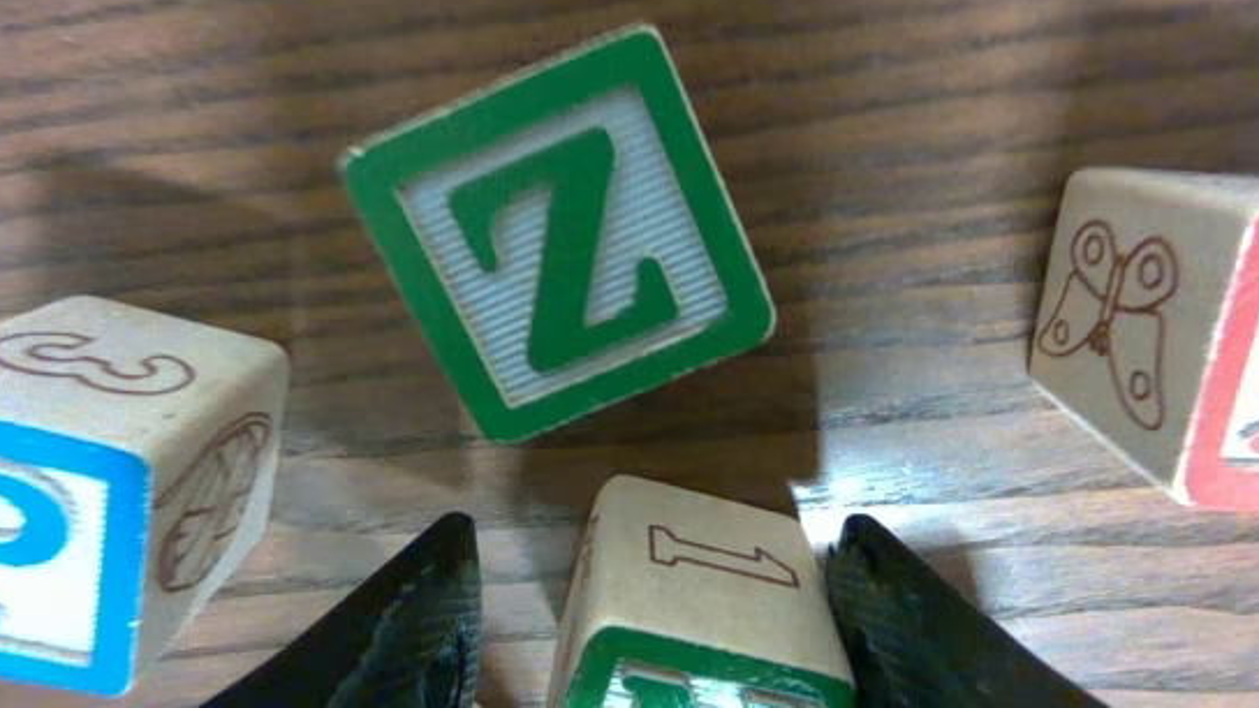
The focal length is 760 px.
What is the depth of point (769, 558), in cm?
9.5
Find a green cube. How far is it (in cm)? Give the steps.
Position in the image: (542, 207)
Endpoints: (493, 86), (624, 397)
Size in the image = √((624 - 493)² + (397 - 86)²) = 337 px
True size ≈ 2.9 cm
Depth = focal length · true size / size in the image = 760 · 2.9 / 337 = 6.5 cm
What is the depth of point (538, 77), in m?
0.06
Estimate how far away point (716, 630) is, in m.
0.08
